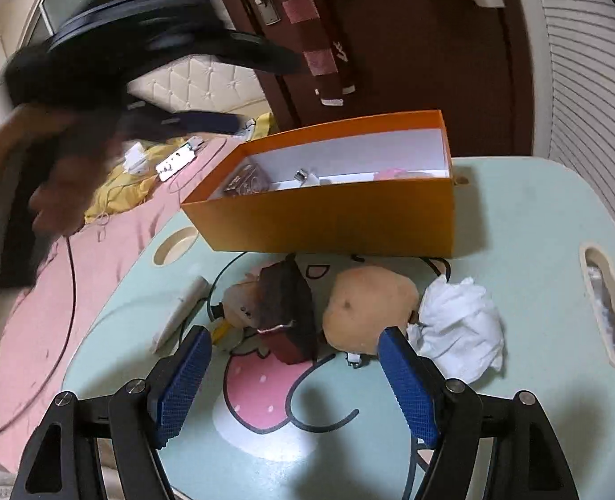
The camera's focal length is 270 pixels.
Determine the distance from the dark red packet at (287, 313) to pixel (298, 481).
Estimated: 10cm.
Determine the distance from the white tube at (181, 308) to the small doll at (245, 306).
Estimated: 8cm.
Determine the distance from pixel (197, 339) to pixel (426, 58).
Estimated: 78cm.
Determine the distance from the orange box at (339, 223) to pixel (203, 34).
Estimated: 15cm.
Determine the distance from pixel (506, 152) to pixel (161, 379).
Estimated: 92cm.
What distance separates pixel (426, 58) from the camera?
Looks like 54cm.
